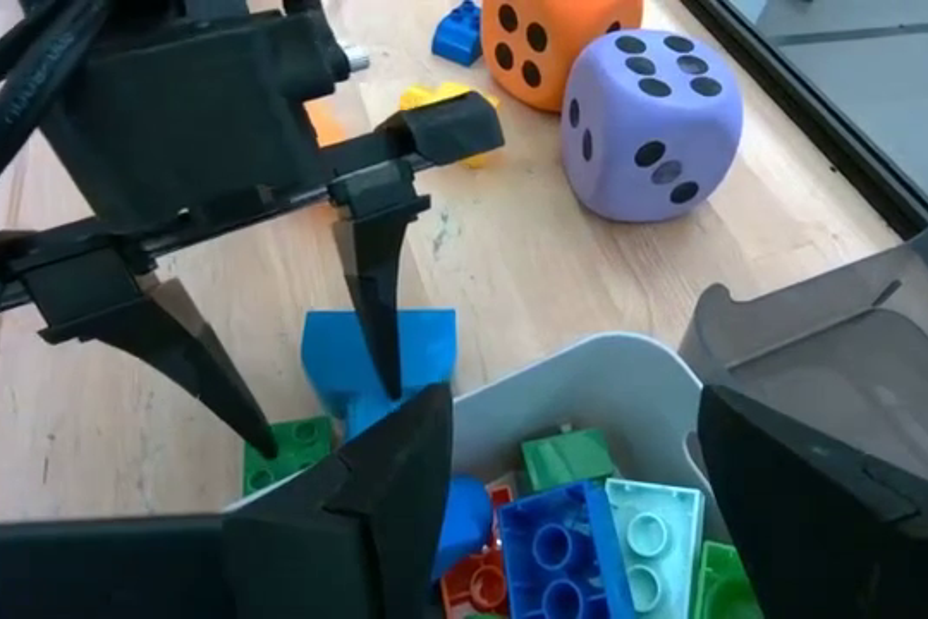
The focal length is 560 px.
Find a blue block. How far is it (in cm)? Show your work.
Pixel: (561, 544)
Edge pixels: (506, 563), (618, 548)
Size in pixels = √((618 − 506)² + (563 − 548)²) = 113 px
Physical size ≈ 3.4 cm
Depth = focal length × physical size ÷ size in pixels = 560 × 3.4 ÷ 113 = 16.8 cm
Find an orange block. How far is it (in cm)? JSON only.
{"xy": [537, 31], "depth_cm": 33.2}
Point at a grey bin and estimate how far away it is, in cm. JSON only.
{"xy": [908, 351], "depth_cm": 29.4}
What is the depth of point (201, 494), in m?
0.215
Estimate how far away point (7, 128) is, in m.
0.116
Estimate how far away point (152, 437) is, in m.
0.225
